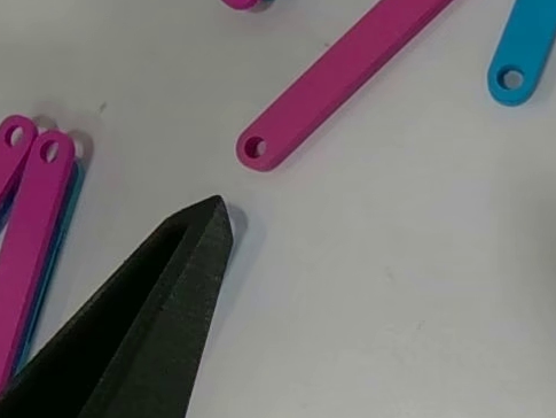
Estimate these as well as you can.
(1) I need the depth offset of the surface at (0,354) relative to the surface at (438,384), please. Answer in m. Roughly is fine. Format: JSON
Solution: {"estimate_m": 0.07}
(2) What's the distance from my viewpoint to the surface at (165,55) in m? Roughly is fine. Format: JSON
Solution: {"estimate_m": 0.34}
(3) Which object has the greater depth, the surface at (147,18) or the surface at (384,191)? Format: JSON
Solution: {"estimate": "surface at (147,18)"}
(4) Compute the depth of the surface at (414,206) in camera coordinates. Answer in m. Roughly is fine. Format: JSON
Solution: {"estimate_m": 0.28}
(5) The surface at (414,206) to the surface at (438,384), how far in m? Roughly is fine. Format: JSON
Solution: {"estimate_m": 0.07}
(6) How distant is the surface at (384,191) from the surface at (147,18) in m? Roughly is fine. Format: JSON
Solution: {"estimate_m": 0.14}
(7) How far off is the surface at (494,173) from whoever took this picture in m? Roughly is fine. Format: JSON
Solution: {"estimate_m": 0.27}
